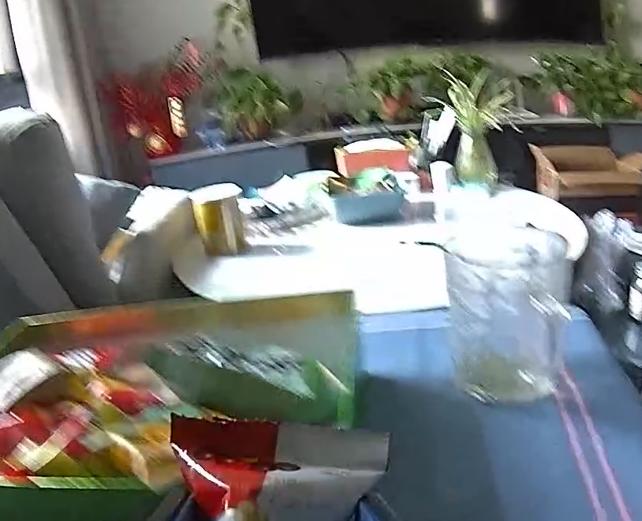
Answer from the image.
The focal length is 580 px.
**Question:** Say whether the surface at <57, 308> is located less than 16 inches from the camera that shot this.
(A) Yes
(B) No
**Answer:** B

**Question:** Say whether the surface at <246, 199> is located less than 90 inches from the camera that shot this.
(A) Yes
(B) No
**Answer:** A

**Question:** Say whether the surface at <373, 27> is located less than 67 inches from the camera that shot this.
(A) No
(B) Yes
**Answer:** A

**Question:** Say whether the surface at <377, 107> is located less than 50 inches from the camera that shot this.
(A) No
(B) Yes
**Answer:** A

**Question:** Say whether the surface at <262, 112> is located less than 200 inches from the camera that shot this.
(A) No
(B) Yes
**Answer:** B

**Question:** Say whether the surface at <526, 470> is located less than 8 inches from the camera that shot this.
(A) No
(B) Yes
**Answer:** A

